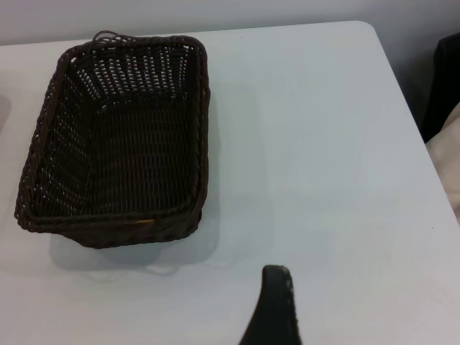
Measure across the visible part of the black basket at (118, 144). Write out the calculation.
Physical size ≈ 21.6 cm
Edge pixels: (33, 135), (208, 146)
Size in pixels = √((208 − 33)² + (146 − 135)²) = 175 px
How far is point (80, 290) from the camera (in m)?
0.533
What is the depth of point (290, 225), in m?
0.576
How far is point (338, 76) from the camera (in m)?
0.724
